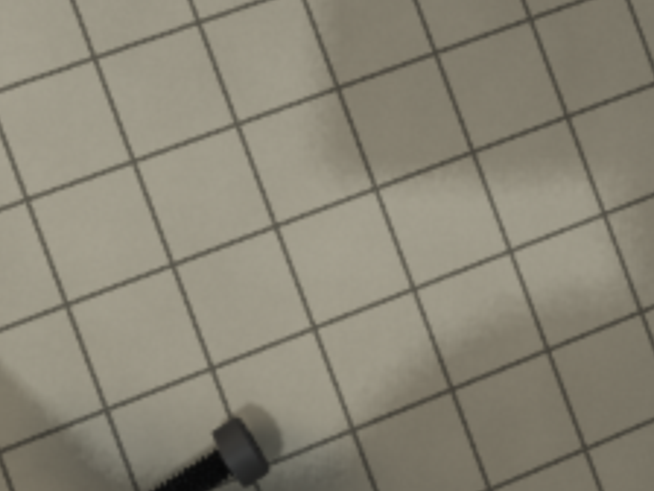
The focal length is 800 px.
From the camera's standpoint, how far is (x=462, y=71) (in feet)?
0.421

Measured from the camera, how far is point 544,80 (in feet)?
0.427

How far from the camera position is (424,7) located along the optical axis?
0.419 feet

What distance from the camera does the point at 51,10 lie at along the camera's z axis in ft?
0.391

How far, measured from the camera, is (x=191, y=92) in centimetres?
12.2

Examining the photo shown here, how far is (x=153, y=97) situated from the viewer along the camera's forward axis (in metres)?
0.121

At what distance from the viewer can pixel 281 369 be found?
0.122 meters

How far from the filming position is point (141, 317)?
0.120 m
